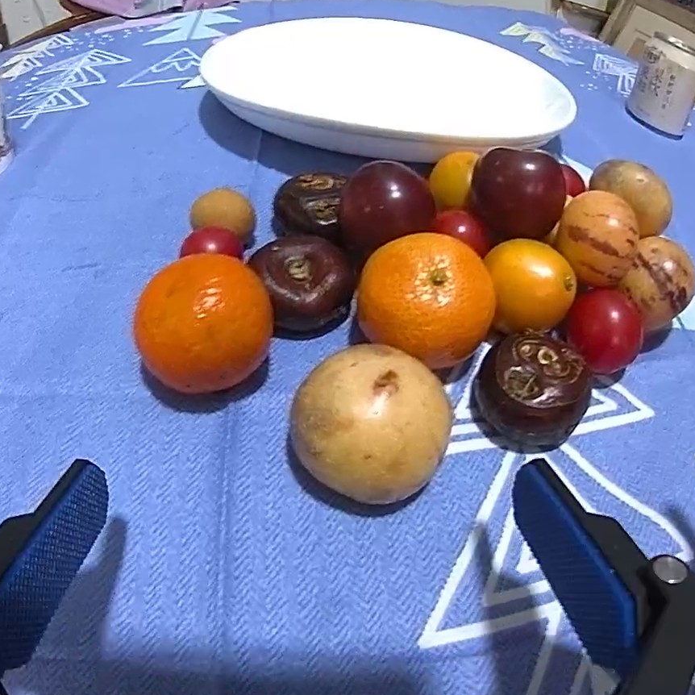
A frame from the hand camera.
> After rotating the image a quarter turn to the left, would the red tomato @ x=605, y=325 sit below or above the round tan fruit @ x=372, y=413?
Above.
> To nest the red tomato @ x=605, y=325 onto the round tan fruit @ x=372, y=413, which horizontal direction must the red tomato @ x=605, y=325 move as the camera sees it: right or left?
Left.
